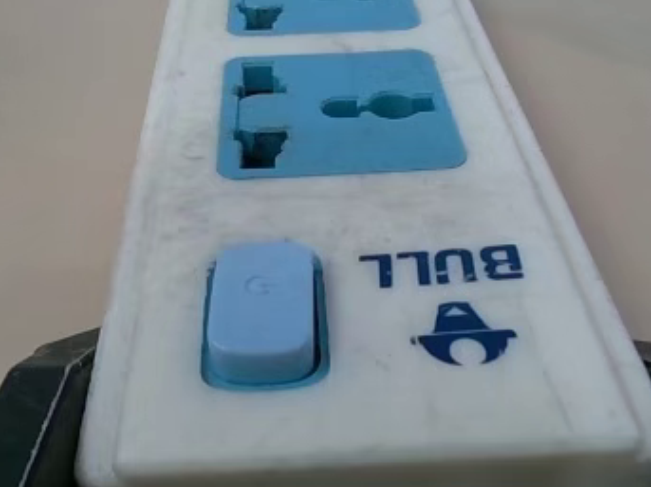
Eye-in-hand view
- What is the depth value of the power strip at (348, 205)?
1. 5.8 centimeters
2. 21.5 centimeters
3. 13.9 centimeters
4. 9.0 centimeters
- 4
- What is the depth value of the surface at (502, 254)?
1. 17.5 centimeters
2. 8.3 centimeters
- 2
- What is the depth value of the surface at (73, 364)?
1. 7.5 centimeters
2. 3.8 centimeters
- 1
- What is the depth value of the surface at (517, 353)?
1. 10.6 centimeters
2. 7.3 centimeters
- 2
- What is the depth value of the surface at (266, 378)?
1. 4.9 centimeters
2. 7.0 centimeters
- 2
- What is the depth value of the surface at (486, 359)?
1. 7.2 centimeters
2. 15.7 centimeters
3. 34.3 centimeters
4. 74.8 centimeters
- 1
